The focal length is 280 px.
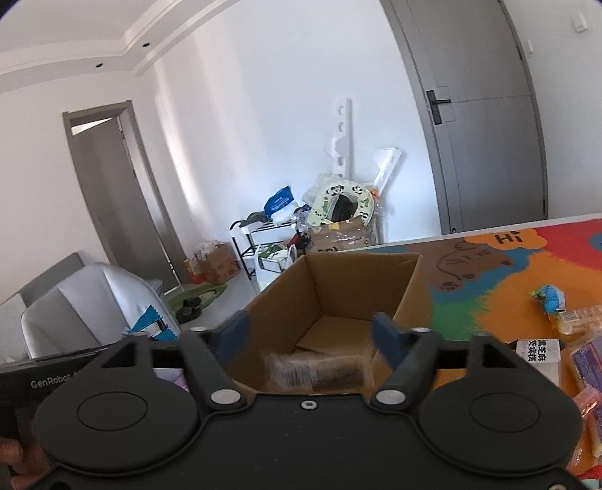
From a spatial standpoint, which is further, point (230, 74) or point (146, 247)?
point (146, 247)

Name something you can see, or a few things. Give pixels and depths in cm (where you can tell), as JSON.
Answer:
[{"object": "colourful cartoon play mat", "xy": [489, 264], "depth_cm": 38.7}, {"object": "clear-wrapped dark snack bar", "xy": [316, 371]}]

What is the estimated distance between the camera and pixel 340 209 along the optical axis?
1.78 metres

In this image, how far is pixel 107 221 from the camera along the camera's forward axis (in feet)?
6.86

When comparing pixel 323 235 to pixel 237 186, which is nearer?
pixel 323 235

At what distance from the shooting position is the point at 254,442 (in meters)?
0.04

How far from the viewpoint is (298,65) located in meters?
1.69

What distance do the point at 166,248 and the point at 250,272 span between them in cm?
96.0

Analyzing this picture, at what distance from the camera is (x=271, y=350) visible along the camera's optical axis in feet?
1.02

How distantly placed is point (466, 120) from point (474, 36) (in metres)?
0.62

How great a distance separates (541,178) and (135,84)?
3.68 metres

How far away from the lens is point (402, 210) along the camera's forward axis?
1920 mm

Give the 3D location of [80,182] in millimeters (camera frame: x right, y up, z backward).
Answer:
(-2006, 577, -1813)

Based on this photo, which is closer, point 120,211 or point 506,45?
point 506,45

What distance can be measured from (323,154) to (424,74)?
918 mm

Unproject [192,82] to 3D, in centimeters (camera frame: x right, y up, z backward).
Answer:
(-102.5, 145.9, -200.8)

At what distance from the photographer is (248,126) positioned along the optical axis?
2039mm

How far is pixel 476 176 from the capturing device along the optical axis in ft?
5.33
